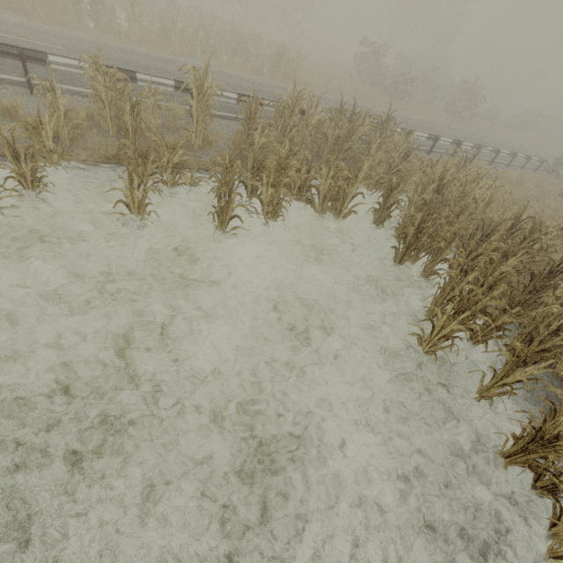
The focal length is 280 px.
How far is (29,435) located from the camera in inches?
126

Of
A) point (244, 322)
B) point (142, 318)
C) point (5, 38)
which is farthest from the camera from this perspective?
point (5, 38)

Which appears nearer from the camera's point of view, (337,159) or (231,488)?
(231,488)

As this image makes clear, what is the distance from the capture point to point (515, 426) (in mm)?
4566

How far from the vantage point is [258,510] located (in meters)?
3.24

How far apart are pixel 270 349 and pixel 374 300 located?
2.69 meters

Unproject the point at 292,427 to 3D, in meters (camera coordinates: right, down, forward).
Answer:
(0.15, 2.05, 3.96)

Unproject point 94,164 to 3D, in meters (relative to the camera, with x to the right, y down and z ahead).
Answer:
(-4.21, -2.63, 6.34)

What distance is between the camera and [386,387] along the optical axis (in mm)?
4660

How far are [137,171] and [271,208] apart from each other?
2.78 m

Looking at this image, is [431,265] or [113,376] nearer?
[113,376]

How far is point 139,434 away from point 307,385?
2377 mm

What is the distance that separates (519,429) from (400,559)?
9.68ft

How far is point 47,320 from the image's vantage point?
4.15m

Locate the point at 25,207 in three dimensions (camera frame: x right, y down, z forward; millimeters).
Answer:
(-5071, -1475, 5586)

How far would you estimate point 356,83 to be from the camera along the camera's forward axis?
2583cm

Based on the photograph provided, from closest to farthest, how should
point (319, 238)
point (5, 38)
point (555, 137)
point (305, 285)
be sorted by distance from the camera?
1. point (305, 285)
2. point (319, 238)
3. point (5, 38)
4. point (555, 137)

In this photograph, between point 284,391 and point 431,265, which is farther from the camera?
point 431,265

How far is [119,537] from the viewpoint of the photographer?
2826mm

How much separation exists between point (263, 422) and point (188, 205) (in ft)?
17.9

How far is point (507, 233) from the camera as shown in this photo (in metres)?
6.22

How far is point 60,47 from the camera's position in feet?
32.0
